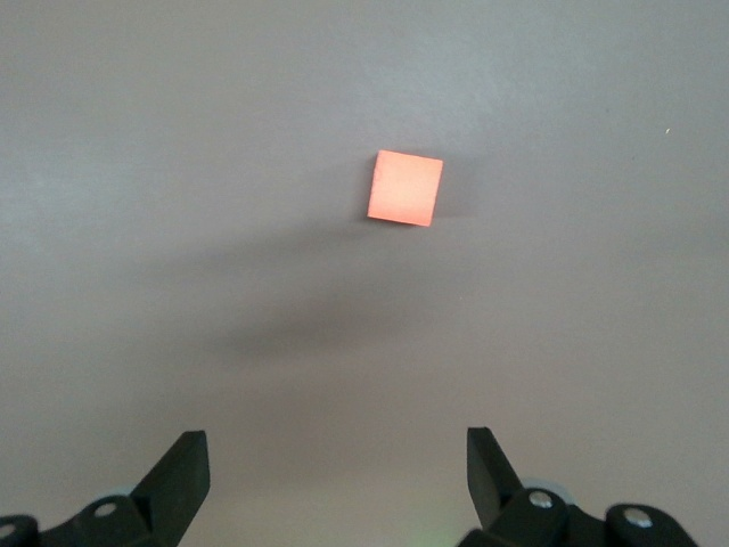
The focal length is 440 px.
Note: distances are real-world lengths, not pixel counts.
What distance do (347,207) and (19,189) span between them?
358mm

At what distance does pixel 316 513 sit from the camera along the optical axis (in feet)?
1.881

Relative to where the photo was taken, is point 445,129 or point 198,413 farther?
point 198,413

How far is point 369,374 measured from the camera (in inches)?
20.43

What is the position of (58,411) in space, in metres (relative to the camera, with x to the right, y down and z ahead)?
(-0.386, 0.171, 0.545)

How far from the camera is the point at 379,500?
1.855 ft

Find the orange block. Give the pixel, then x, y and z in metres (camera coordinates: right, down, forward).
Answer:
(406, 188), at (0.037, -0.083, 0.421)

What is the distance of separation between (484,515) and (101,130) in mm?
504

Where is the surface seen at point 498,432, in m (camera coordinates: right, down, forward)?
(0.159, 0.191, 0.534)

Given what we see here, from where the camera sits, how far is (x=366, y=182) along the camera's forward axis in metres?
0.462

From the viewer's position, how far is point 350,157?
456mm

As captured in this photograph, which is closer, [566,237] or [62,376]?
[566,237]

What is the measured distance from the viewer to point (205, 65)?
1.432ft

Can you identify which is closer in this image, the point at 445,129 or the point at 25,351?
the point at 445,129

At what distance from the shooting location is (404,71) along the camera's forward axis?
1.421 feet

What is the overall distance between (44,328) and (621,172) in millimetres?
668

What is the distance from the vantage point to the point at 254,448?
1.804 feet

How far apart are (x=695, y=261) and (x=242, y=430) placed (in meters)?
0.555
